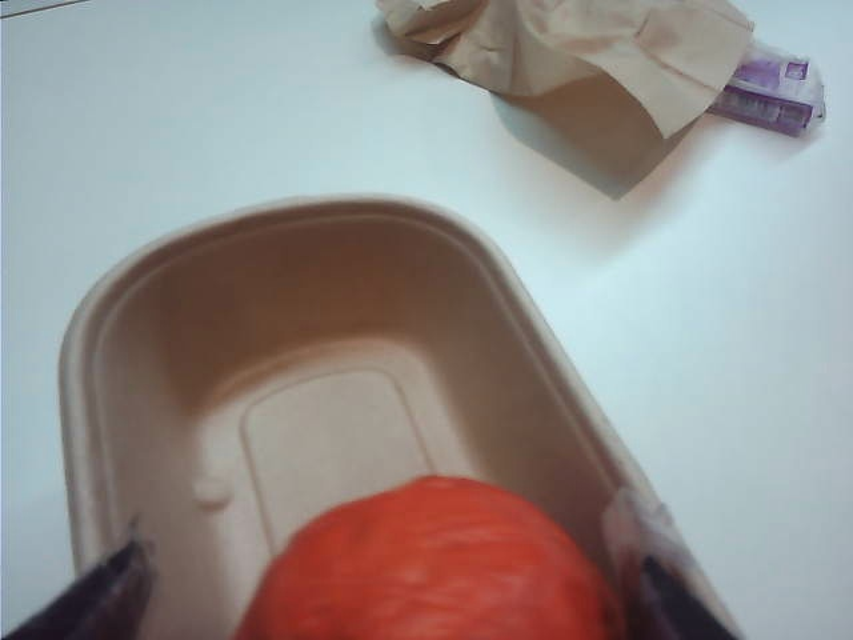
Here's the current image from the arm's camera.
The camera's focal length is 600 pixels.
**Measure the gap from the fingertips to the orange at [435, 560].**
0.4 inches

